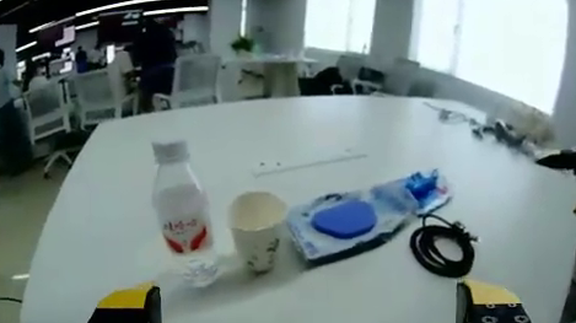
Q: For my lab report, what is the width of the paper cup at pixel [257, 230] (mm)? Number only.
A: 55
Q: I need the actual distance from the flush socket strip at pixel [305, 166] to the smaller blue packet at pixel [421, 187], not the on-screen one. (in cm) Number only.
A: 24.6
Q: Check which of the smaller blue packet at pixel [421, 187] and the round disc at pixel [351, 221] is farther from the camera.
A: smaller blue packet
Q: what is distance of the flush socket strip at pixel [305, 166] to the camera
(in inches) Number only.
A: 22.1
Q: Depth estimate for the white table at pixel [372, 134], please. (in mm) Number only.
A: 781
